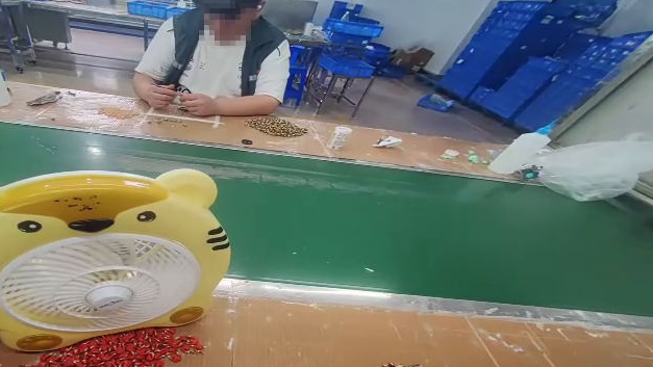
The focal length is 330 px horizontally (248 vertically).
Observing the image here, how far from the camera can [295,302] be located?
46.9 centimetres

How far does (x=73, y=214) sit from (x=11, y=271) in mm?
88

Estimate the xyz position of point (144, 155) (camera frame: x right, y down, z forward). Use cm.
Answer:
(-43.6, -10.4, 75.6)

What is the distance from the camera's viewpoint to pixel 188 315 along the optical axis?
1.124 ft

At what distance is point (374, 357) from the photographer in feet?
1.408

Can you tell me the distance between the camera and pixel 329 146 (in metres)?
1.142

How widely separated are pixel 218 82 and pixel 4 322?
1.256 m

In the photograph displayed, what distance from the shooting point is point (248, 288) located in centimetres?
46.5

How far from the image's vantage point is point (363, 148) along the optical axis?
1.200 metres

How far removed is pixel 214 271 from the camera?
1.021 feet

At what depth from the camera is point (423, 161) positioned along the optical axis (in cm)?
122.2

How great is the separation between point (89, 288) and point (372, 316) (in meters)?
0.416

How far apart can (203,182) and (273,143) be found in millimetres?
831

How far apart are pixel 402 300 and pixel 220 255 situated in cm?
37.5

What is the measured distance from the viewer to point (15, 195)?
0.549 feet

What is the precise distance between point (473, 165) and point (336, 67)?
2659 millimetres

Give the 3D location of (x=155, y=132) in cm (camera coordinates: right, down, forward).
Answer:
(-48.1, -20.7, 91.1)

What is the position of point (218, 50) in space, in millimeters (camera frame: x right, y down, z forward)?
(-381, -601, 1236)
